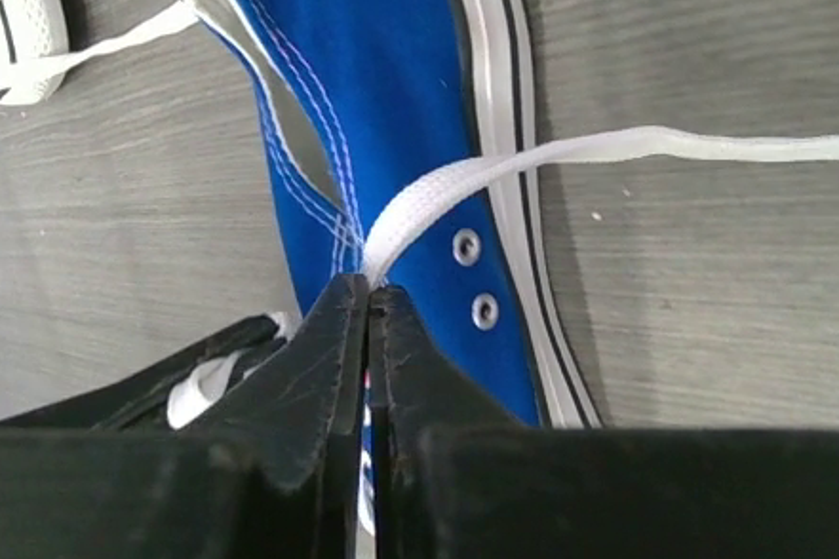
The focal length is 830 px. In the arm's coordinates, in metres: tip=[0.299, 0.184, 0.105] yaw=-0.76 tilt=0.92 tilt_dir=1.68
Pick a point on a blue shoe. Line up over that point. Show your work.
Blue shoe: at (364, 8)
Spot straight below the gripper: (623, 183)
Gap right in the image ~ -0.038 m
Gap up in the image ~ 0.046 m
Image right, in the arm's axes = (cos(yaw), sin(yaw)) = (cos(-0.76), sin(-0.76)) = (0.725, -0.689)
Image up, in the arm's axes = (-sin(yaw), cos(yaw)) = (0.689, 0.725)
Move = gap right * image right + gap up * image up = -0.038 * (0.725, -0.689) + 0.046 * (0.689, 0.725) = (0.004, 0.060) m
Target = tip + move = (0.299, 0.184) + (0.004, 0.060) = (0.303, 0.244) m
Distance to move = sqrt(0.004**2 + 0.060**2) = 0.060 m
Already lined up (within 0.02 m)? 0.060 >= 0.02, so no
